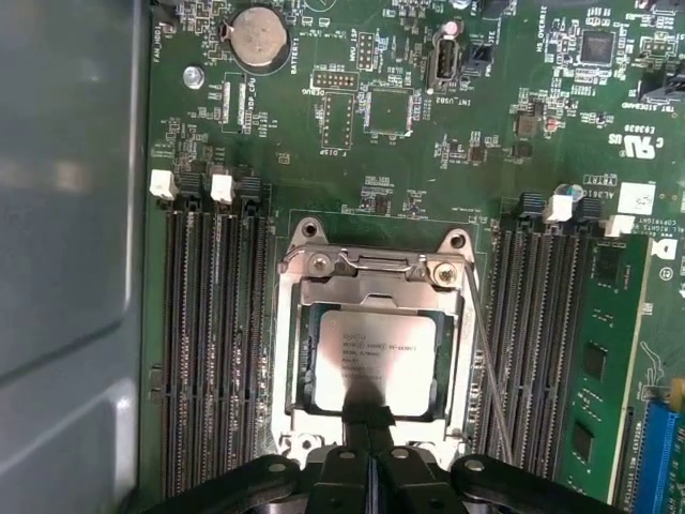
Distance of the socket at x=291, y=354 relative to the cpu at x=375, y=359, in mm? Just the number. 32
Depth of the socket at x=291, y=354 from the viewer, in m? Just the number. 0.164
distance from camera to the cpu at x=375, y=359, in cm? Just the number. 15.9
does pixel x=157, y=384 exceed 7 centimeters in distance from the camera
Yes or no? Yes
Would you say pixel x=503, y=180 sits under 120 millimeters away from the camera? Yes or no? No
